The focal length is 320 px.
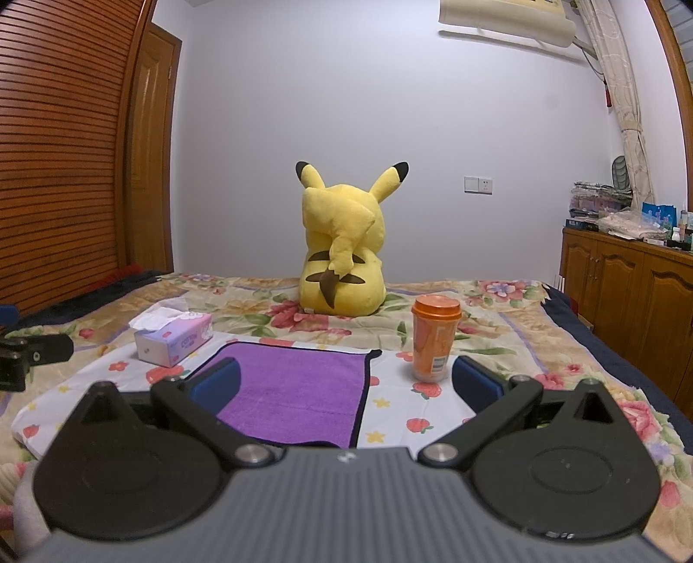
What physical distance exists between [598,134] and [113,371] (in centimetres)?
255.5

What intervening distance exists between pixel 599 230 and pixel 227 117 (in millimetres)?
2297

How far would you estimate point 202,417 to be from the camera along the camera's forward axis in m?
0.066

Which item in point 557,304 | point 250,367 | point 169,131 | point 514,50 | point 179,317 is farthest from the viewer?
point 169,131

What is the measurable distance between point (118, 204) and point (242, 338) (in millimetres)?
754

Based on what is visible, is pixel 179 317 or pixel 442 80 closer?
pixel 179 317

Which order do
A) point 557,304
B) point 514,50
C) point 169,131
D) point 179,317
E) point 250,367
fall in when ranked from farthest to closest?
point 169,131
point 514,50
point 557,304
point 179,317
point 250,367

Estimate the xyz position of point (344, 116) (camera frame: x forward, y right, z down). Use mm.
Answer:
(1684, -29, -978)

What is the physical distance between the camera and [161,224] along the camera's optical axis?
1.848 m

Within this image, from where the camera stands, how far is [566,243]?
1.622 metres

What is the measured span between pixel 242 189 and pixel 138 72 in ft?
3.552

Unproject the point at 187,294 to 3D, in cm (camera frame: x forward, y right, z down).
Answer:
(95.3, -52.8, 3.2)

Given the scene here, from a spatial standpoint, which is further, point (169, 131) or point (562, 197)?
point (169, 131)

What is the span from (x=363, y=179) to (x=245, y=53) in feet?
3.972

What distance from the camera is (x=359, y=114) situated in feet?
5.482

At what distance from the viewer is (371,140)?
1.704m

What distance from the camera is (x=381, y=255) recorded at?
6.101 ft

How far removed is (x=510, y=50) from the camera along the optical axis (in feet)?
4.673

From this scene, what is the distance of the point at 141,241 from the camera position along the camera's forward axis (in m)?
1.669

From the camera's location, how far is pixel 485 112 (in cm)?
156.7

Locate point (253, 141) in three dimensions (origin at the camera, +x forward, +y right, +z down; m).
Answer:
(1.779, -0.589, -0.880)

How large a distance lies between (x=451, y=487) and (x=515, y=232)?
1.962m

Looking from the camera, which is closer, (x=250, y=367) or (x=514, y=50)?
(x=250, y=367)
